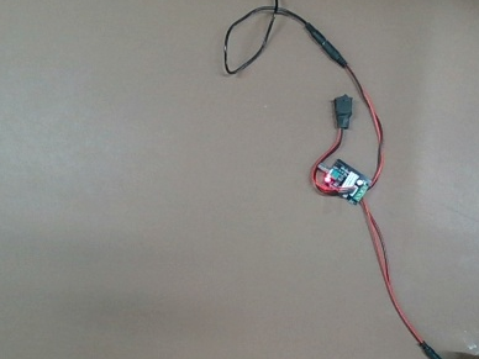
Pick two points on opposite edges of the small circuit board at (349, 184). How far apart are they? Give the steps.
Real span ≈ 5.3 cm
Edges: (327, 169), (364, 194)
Apparent span = sqrt((364 - 327)^2 + (194 - 169)^2) = 45 px
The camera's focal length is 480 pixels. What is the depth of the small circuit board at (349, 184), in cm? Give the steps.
Distance = focal length * real span / apparent span = 480 * 5.3 / 45 = 56.5 cm
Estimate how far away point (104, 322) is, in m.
0.586
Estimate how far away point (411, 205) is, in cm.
57.6
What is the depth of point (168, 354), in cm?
58.7
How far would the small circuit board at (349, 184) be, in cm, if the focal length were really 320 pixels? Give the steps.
Distance = focal length * real span / apparent span = 320 * 5.3 / 45 = 37.7 cm
